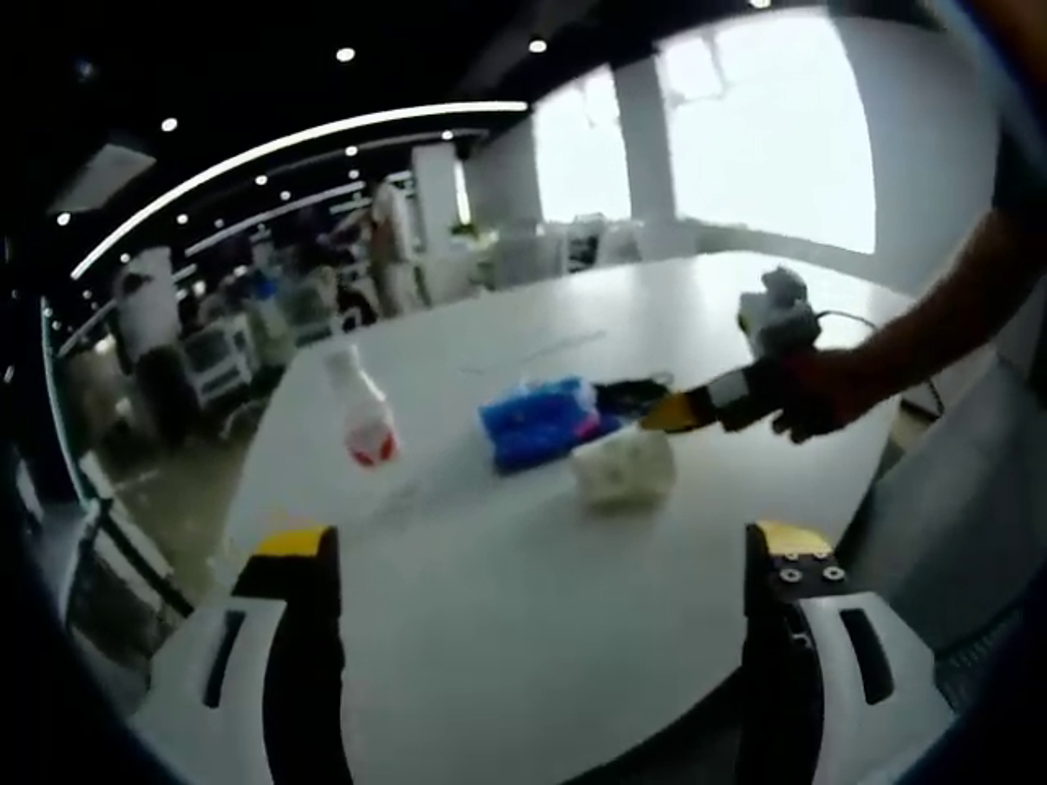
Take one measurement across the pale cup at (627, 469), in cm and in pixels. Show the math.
Physical span ~ 8.7 cm
Edges: (578, 484), (673, 457)
Apparent span = sqrt((673 - 578)**2 + (484 - 457)**2) = 99 px
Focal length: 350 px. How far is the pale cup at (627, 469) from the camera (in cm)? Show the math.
Distance = focal length * physical span / apparent span = 350 * 8.7 / 99 = 30.8 cm
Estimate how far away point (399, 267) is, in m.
2.431
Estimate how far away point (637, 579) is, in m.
0.236
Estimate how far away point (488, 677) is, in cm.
17.4
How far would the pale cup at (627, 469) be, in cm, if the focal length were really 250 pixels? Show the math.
Distance = focal length * physical span / apparent span = 250 * 8.7 / 99 = 22.0 cm
